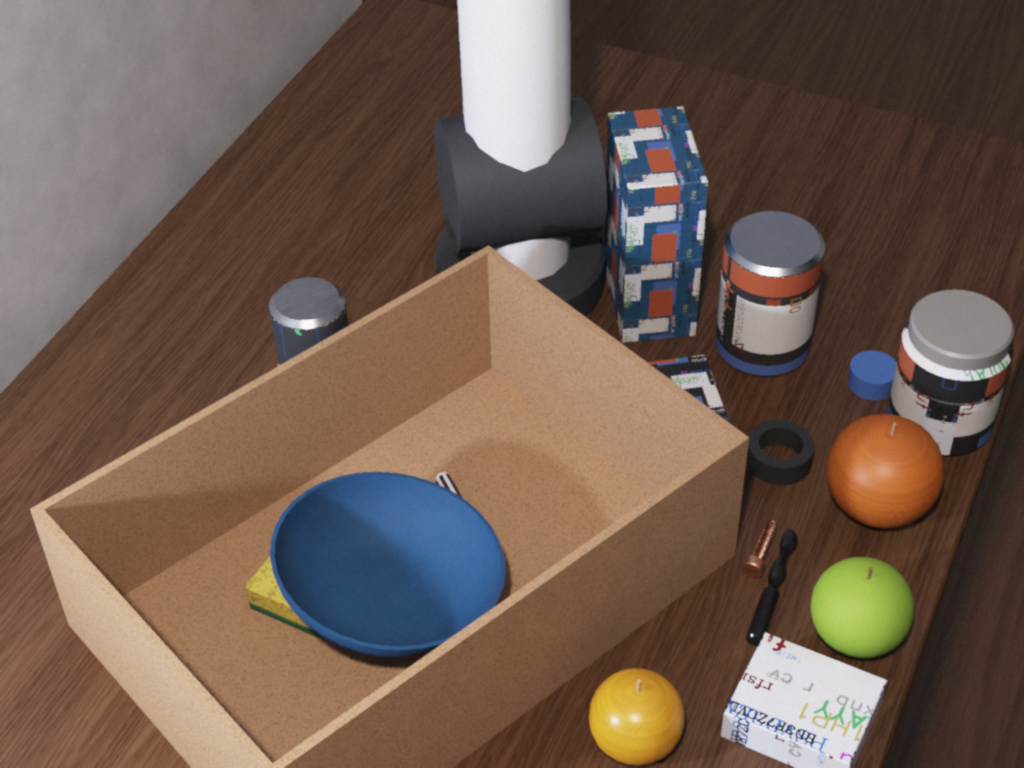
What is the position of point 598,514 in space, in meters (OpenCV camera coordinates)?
(0.062, 0.093, 1.206)

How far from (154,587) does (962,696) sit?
1214mm

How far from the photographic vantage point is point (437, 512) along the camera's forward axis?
115.9 cm

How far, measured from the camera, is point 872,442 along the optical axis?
1.156 metres

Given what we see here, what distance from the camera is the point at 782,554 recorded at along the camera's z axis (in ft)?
3.824

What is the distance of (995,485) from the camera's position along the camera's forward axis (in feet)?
7.520

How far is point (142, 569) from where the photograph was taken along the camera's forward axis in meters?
1.159

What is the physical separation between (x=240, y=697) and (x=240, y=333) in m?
0.352

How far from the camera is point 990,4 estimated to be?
3.130 meters

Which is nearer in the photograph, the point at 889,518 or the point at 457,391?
the point at 889,518

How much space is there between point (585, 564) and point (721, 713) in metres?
0.145

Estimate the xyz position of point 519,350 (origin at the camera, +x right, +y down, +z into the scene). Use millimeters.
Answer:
(6, -25, 1265)

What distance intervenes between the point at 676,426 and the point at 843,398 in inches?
7.90

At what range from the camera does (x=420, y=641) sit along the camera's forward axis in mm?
1095

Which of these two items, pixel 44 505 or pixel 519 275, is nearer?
pixel 44 505

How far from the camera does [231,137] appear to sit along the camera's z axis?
5.154 feet

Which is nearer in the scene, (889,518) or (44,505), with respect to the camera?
(44,505)
